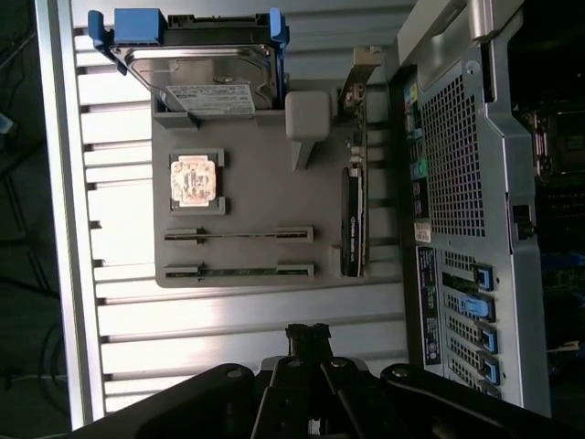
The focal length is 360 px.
Of the spot at [510, 223] and the spot at [217, 302], the camera is closer to the spot at [510, 223].
The vector from the spot at [359, 139] to the spot at [214, 148] has a length of 14.8 cm.
Along the camera's viewing axis, the spot at [538, 184] is 35.3 cm out.
The camera's distance to the spot at [359, 139] comes out to 29.4 cm.
The range from the camera to the spot at [571, 214] is 35.5 cm.
From the look of it, the spot at [104, 374] is 37.4 cm from the camera.
From where the picture was taken, the spot at [214, 148] is about 35.9 cm away.
